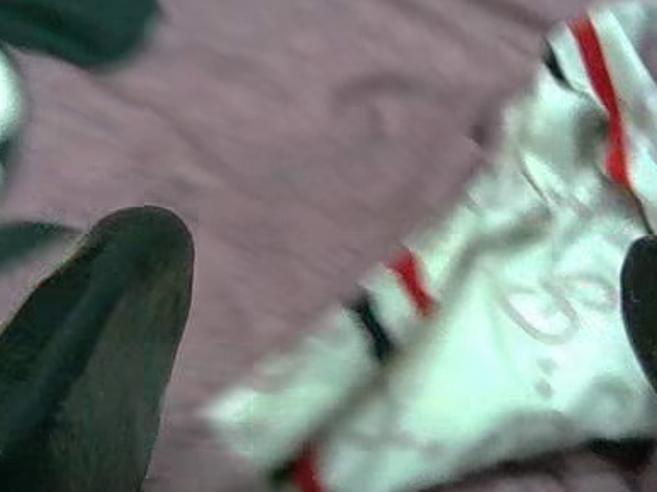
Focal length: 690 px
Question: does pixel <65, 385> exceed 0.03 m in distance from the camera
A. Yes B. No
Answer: A

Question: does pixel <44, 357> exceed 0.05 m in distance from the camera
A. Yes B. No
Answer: A

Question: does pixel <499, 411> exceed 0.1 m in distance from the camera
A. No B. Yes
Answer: B

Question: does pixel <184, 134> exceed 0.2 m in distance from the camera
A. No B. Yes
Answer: B

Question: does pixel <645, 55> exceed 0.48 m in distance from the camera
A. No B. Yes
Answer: A

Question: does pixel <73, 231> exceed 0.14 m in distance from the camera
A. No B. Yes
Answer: B

